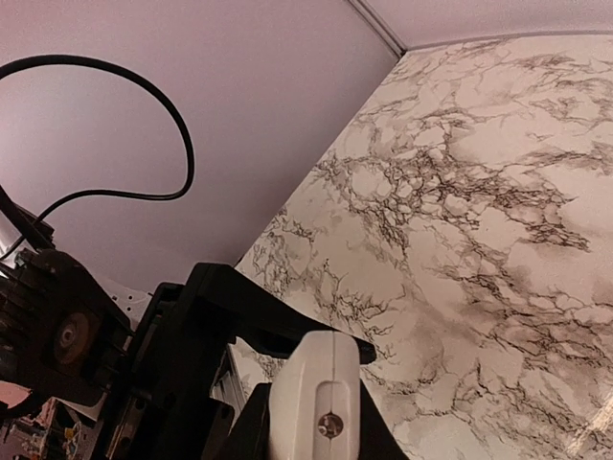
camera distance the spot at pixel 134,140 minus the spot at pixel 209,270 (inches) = 18.6
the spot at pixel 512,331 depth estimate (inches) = 8.7
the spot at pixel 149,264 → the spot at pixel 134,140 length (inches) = 11.0
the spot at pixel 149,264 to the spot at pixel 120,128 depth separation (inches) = 4.4
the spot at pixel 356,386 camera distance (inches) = 2.6
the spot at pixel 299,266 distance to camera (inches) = 20.3
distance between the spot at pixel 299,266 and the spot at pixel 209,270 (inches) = 15.0
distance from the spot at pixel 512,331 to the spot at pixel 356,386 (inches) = 9.0
